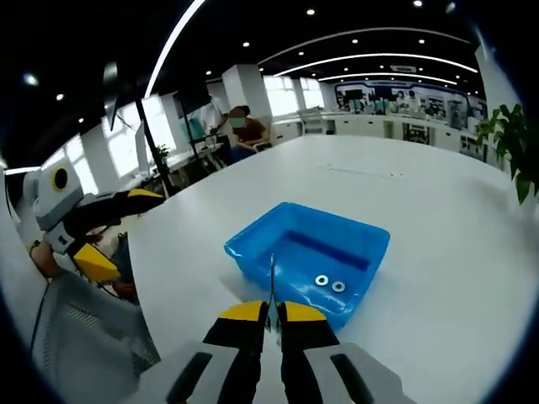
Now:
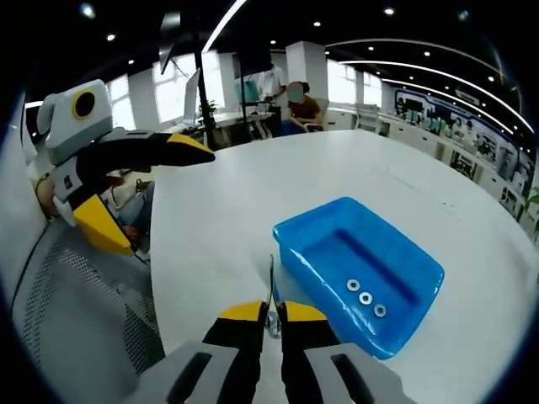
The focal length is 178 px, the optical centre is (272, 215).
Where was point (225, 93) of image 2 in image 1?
[173, 134]
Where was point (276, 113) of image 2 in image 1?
[224, 142]
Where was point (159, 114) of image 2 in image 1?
[117, 169]
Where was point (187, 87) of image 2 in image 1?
[136, 139]
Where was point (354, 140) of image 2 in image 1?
[300, 148]
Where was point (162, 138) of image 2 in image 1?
[123, 195]
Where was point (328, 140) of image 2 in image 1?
[275, 155]
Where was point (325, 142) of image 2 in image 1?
[273, 158]
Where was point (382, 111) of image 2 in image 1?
[326, 110]
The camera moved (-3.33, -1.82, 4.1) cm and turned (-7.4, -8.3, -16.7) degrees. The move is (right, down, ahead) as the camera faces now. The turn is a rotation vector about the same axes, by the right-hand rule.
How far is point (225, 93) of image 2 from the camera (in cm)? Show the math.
Same point in image 1: (173, 134)
Lens distortion: too large to triangulate
Depth by eye ≈ 332.5 cm
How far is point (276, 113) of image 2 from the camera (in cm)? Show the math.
Same point in image 1: (224, 142)
Lens distortion: too large to triangulate
Depth by eye ≈ 208.3 cm
